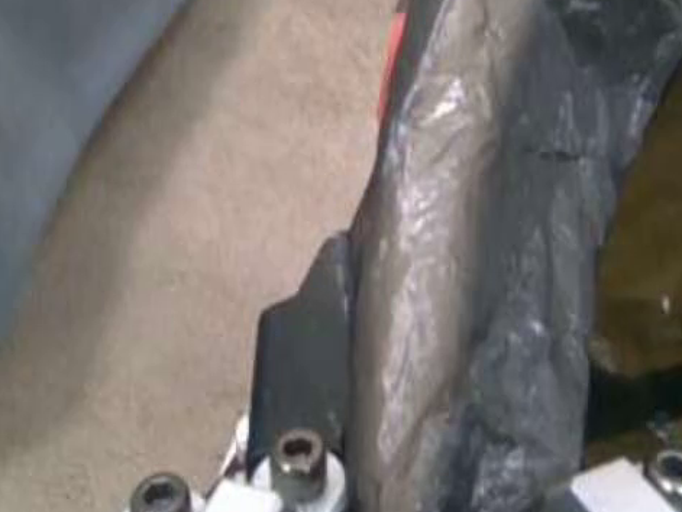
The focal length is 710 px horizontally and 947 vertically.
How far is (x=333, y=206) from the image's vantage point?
0.623 meters

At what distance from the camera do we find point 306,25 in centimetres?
75.6

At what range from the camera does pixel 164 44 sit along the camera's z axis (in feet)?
2.238

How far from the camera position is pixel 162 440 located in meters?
0.467

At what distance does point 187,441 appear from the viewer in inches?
18.50

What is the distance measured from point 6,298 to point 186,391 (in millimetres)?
181

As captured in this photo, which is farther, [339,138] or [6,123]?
[339,138]

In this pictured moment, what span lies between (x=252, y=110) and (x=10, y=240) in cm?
36.0

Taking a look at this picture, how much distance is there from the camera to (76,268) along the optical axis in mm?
521

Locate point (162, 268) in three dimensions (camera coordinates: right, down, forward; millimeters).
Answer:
(-138, 8, 542)

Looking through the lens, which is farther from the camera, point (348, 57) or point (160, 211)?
point (348, 57)

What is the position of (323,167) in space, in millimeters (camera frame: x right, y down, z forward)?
(-17, -59, 643)

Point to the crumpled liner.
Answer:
(511,141)

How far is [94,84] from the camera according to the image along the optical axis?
1.307ft

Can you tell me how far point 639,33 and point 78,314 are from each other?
1.455 ft

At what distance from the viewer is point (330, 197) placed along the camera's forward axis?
0.626 meters

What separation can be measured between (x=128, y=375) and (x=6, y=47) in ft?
0.731
